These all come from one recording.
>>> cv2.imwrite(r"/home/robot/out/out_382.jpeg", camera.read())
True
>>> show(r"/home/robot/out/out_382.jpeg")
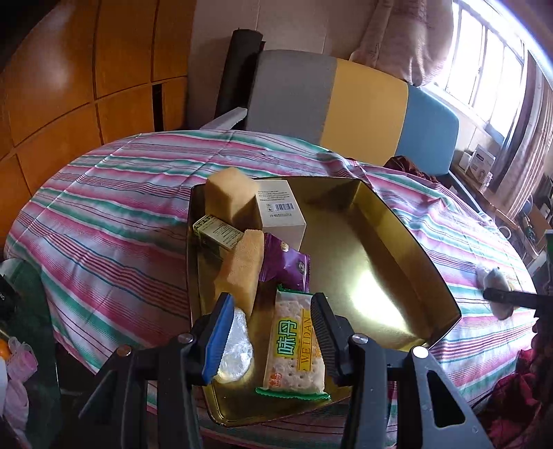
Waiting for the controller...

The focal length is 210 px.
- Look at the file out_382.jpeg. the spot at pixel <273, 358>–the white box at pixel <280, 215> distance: 153 mm
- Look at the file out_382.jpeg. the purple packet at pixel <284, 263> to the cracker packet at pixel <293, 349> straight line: 83 mm
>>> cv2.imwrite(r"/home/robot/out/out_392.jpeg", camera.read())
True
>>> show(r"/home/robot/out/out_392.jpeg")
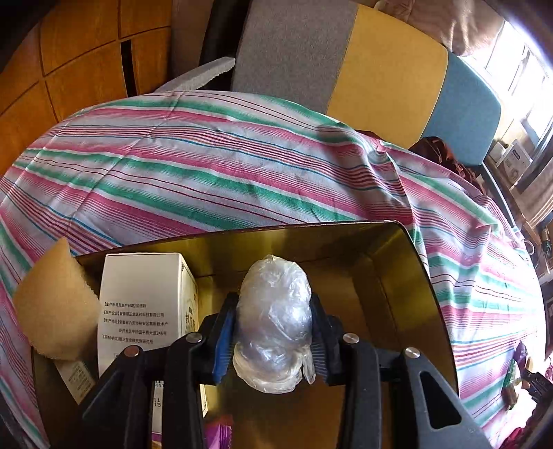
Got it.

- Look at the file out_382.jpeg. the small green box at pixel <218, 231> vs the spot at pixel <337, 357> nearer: the spot at pixel <337, 357>
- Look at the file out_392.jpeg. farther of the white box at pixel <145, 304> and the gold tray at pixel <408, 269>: the gold tray
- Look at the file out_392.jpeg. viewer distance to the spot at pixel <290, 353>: 92 mm
